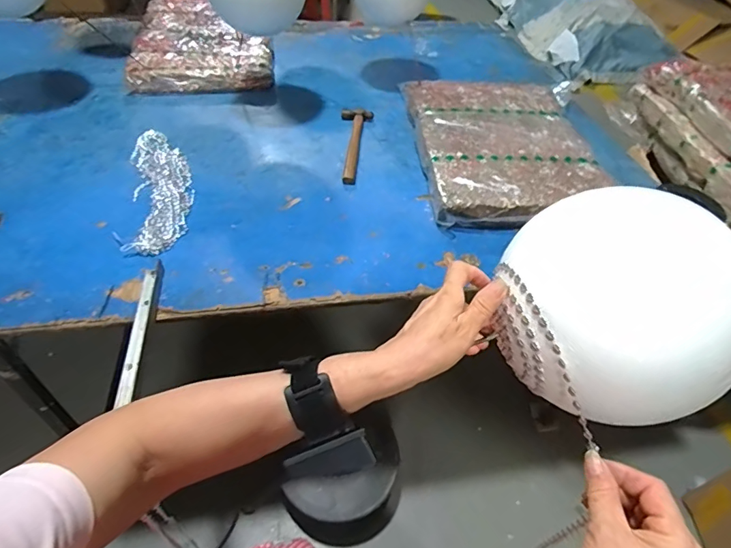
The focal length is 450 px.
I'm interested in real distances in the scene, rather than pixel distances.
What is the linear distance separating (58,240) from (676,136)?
130.6 centimetres

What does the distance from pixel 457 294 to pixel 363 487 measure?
0.840m

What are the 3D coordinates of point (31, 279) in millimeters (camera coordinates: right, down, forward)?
(-520, 8, 707)

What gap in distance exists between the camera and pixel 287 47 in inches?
54.07

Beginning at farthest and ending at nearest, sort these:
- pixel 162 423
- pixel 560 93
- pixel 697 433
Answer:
pixel 697 433
pixel 560 93
pixel 162 423

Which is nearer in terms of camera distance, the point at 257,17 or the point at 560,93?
the point at 257,17

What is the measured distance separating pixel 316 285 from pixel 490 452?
0.856 m

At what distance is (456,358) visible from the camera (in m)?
0.354

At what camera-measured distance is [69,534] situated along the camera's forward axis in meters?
0.255

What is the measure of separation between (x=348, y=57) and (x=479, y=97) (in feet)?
1.559

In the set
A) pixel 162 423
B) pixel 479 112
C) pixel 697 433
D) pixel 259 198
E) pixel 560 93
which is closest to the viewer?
pixel 162 423

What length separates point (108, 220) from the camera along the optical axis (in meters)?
0.808

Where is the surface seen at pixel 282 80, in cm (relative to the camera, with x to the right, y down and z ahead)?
(-22.2, -51.7, 121.3)

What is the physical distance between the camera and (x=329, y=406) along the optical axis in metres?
0.343

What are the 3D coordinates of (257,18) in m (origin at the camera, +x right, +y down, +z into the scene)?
(-0.224, -0.530, 0.941)

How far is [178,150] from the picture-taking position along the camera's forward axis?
0.960m

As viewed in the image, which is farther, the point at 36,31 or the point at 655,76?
the point at 36,31

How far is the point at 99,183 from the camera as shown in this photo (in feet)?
2.913

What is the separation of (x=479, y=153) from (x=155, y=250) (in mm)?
628

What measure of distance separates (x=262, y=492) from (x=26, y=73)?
4.175 feet

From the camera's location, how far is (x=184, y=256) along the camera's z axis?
2.461ft

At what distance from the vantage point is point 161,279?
70.4 centimetres

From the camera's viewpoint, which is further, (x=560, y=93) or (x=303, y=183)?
(x=560, y=93)
